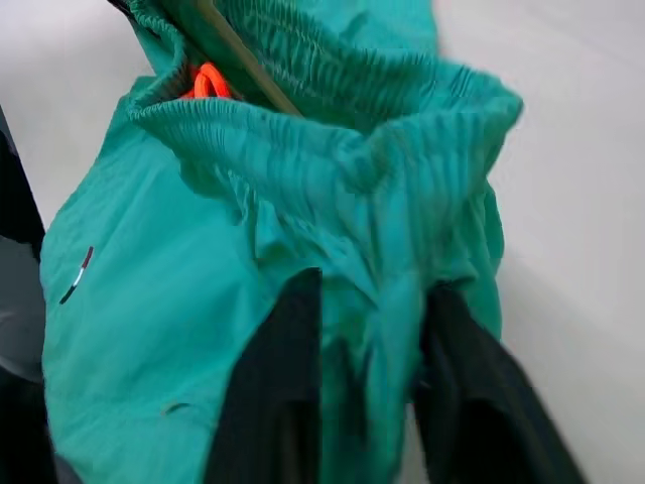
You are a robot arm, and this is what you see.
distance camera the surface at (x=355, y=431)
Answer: 7.5 cm
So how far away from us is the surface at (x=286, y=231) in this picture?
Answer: 11.5 cm
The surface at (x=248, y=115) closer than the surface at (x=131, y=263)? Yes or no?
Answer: yes
